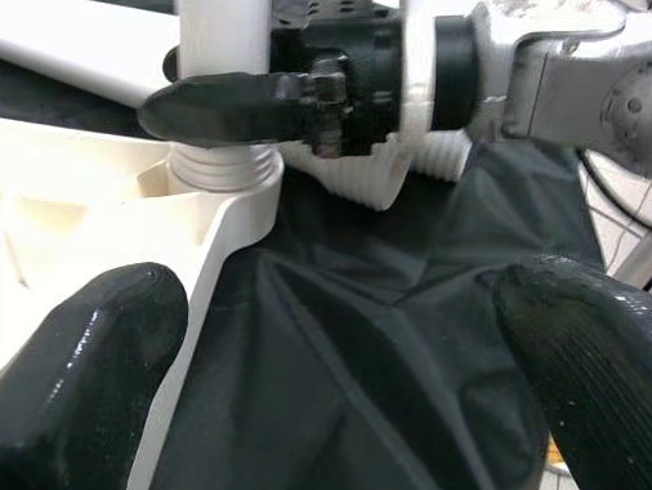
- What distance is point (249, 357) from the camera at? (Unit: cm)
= 21
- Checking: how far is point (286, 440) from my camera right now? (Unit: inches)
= 7
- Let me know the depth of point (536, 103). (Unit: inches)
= 8
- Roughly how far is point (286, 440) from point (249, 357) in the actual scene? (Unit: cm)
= 4
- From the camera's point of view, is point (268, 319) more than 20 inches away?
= No.
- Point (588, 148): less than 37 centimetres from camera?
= Yes.
